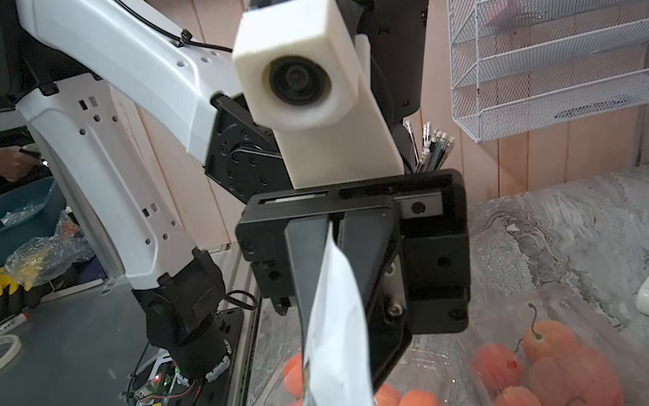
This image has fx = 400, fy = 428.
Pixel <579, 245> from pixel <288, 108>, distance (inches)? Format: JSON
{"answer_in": 22.0}

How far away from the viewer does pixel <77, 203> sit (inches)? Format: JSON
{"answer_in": 29.0}

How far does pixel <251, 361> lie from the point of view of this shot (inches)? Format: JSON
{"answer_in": 19.9}

